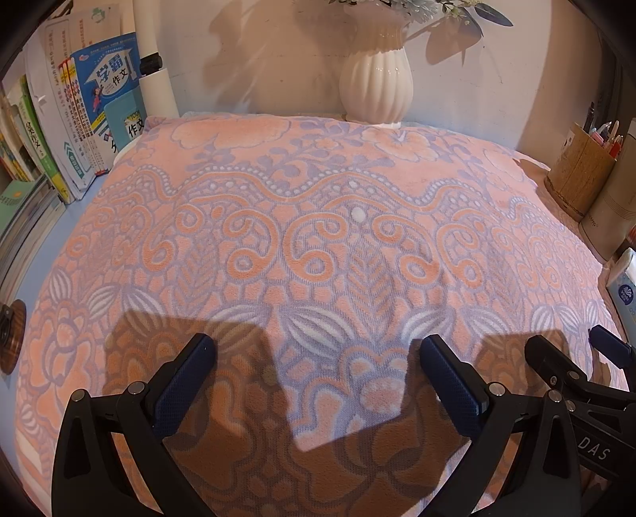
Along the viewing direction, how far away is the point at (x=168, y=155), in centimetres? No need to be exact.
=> 20 cm
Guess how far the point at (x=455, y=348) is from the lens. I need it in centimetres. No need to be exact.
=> 10 cm
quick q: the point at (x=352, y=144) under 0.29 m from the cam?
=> yes
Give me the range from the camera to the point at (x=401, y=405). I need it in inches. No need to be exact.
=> 4 in
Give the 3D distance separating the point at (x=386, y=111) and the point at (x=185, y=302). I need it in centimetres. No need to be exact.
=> 28 cm
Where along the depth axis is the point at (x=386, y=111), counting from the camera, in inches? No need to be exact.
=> 9 in
